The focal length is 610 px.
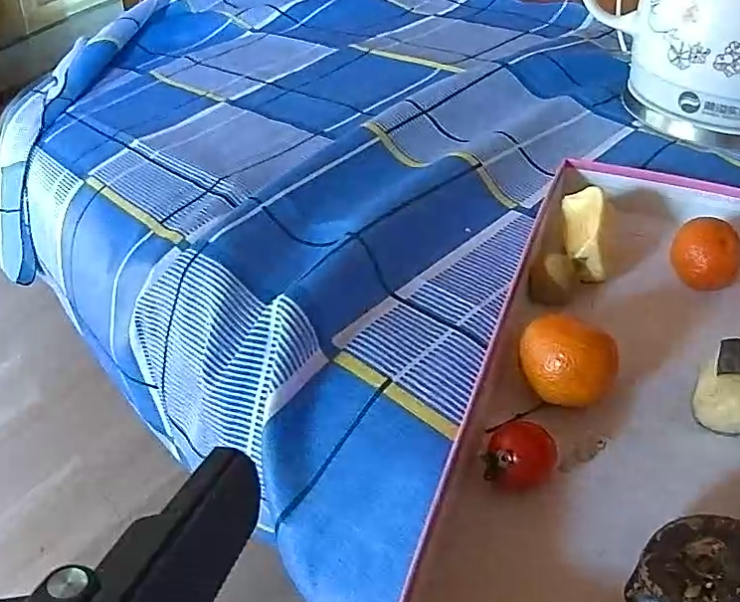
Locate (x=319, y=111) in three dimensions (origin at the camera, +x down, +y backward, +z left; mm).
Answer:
(-157, -499, 46)

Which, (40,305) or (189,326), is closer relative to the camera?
(189,326)

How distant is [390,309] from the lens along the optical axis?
30.5 cm

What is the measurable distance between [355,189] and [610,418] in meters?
0.22

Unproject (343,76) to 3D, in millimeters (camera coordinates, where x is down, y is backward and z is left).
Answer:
(-211, -556, 31)

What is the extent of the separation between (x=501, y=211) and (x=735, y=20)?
8.99 inches

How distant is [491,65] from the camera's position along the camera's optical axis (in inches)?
19.40

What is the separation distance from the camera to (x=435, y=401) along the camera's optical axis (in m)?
0.26

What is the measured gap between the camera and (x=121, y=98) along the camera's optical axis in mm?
585

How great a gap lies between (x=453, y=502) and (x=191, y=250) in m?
0.22

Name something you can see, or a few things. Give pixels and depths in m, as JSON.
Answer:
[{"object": "white floral kettle", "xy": [717, 44], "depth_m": 0.359}, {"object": "small red fruit", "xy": [518, 453], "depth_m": 0.207}, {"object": "apple slice", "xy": [586, 232], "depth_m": 0.288}]

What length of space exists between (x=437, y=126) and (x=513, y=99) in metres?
0.08

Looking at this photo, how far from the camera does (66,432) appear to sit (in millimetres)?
933

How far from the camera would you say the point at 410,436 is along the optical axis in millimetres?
247

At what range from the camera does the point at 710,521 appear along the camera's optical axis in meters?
0.17

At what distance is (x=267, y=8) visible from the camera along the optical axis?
0.73 metres

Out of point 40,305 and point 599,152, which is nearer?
point 599,152

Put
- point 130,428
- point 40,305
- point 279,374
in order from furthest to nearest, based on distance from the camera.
1. point 40,305
2. point 130,428
3. point 279,374
